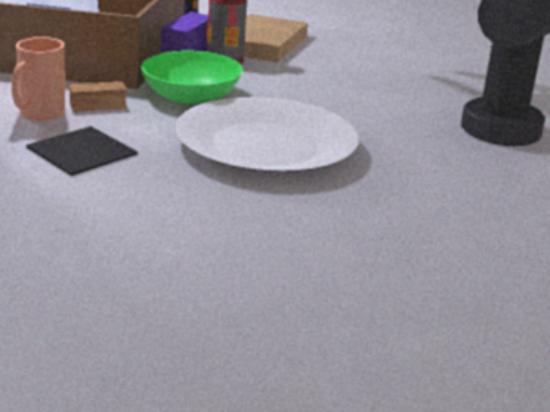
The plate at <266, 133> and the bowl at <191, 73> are 0.2 metres apart.
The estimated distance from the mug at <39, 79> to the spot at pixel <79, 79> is 0.2 metres.
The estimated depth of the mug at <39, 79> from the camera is 1.2 metres.
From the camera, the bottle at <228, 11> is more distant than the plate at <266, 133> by 0.2 metres.
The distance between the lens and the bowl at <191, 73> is 1.4 metres.
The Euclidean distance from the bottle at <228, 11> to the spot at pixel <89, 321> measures 0.8 metres.
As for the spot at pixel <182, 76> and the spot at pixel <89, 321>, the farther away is the spot at pixel <182, 76>.
